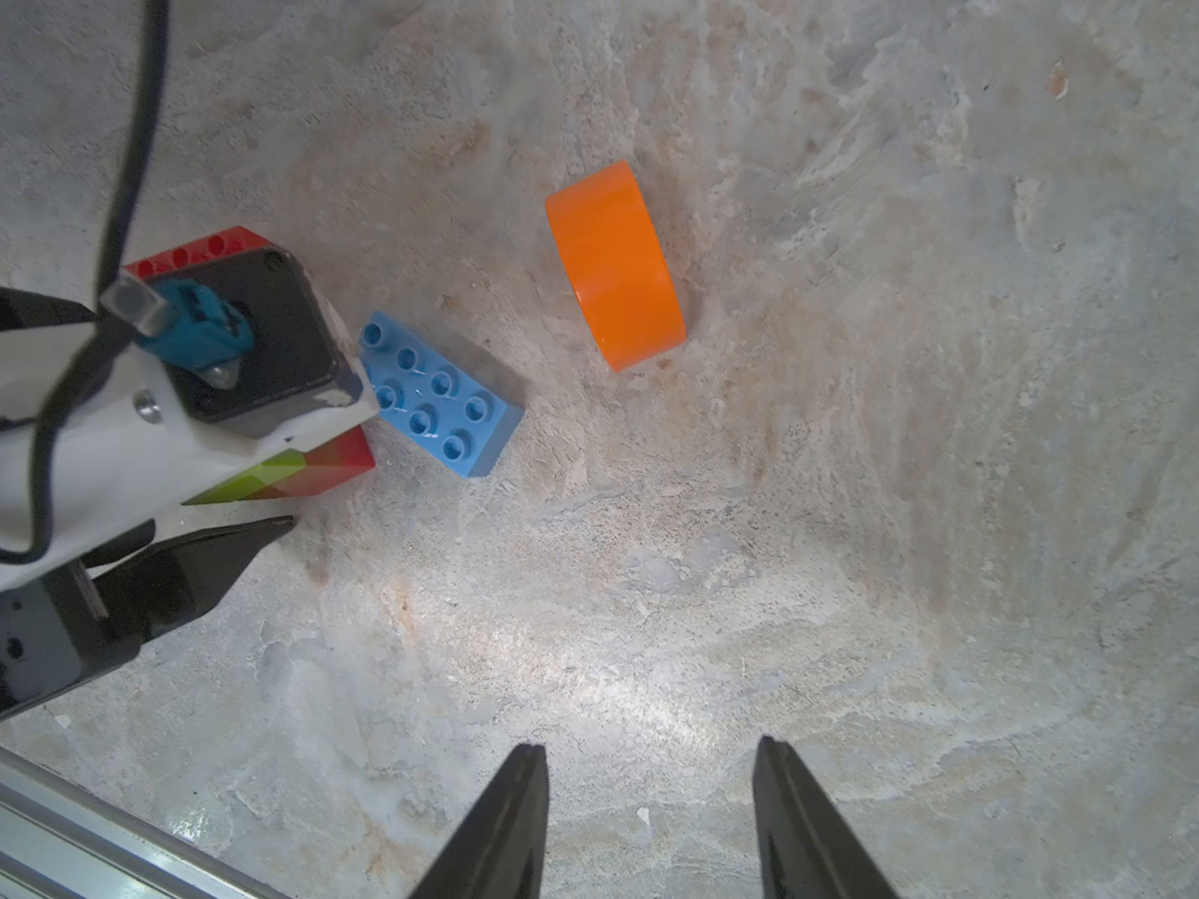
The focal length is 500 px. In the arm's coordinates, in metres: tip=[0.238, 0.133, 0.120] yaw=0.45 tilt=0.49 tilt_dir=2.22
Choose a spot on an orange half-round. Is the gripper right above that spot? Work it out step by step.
Orange half-round: pixel (598, 216)
Going straight down, the gripper lands at: (681, 614)
Gap right in the image ≈ -0.027 m
Gap up in the image ≈ 0.131 m
Image right, in the arm's axes = (cos(yaw), sin(yaw)) = (cos(0.45), sin(0.45)) = (0.900, 0.435)
Image up, in the arm's axes = (-sin(yaw), cos(yaw)) = (-0.435, 0.900)
Move = gap right × image right + gap up × image up = -0.027 × (0.900, 0.435) + 0.131 × (-0.435, 0.900) = (-0.081, 0.106) m
Target = tip + move = (0.238, 0.133) + (-0.081, 0.106) = (0.157, 0.239) m
Length of the move = √((-0.081)² + 0.106²) = 0.133 m
Lined up (within 0.02 m)? 0.133 ≥ 0.02, so no
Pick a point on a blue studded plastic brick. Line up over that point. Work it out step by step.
Blue studded plastic brick: pixel (438, 404)
Going straight down, the gripper lands at: (681, 614)
Gap right in the image ≈ -0.092 m
Gap up in the image ≈ 0.077 m
Image right, in the arm's axes = (cos(yaw), sin(yaw)) = (cos(0.45), sin(0.45)) = (0.900, 0.435)
Image up, in the arm's axes = (-sin(yaw), cos(yaw)) = (-0.435, 0.900)
Move = gap right × image right + gap up × image up = -0.092 × (0.900, 0.435) + 0.077 × (-0.435, 0.900) = (-0.116, 0.029) m
Target = tip + move = (0.238, 0.133) + (-0.116, 0.029) = (0.122, 0.162) m
Length of the move = √((-0.116)² + 0.029²) = 0.120 m
Already lined up (within 0.02 m)? 0.120 ≥ 0.02, so no
